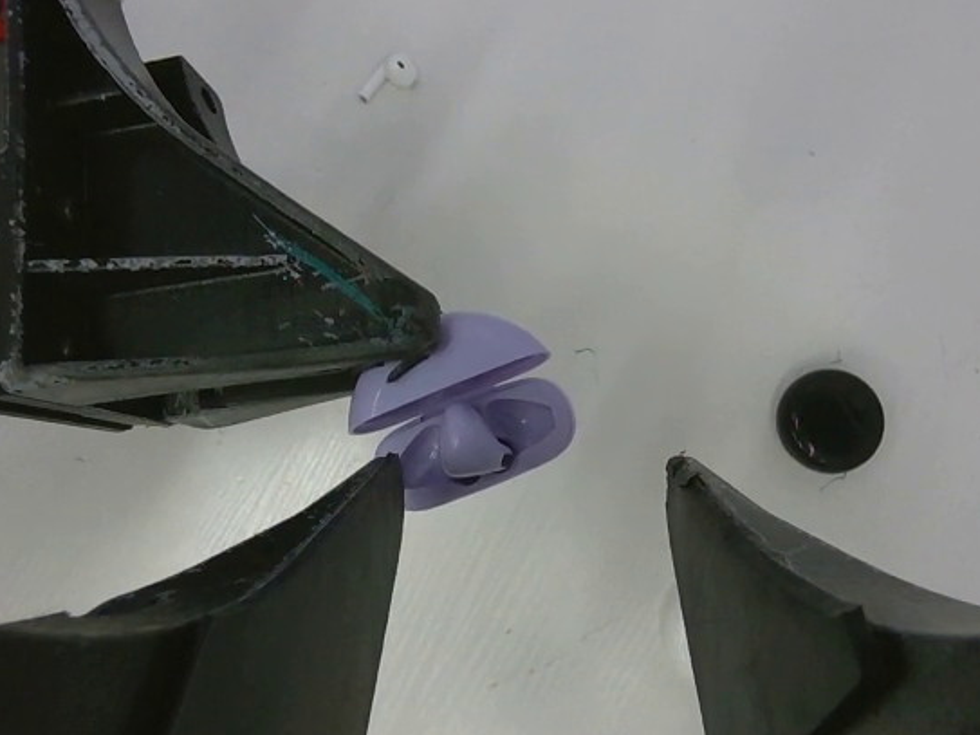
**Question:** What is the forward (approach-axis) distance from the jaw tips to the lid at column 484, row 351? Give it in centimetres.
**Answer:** Close to 1.7 centimetres.

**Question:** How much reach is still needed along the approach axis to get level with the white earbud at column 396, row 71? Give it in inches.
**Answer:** About 10.4 inches.

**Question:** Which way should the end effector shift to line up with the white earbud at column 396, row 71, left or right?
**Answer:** I'm going with left.

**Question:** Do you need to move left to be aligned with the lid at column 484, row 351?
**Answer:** yes

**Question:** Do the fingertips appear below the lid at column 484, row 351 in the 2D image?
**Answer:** Yes.

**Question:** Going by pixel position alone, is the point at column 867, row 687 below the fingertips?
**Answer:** Yes.

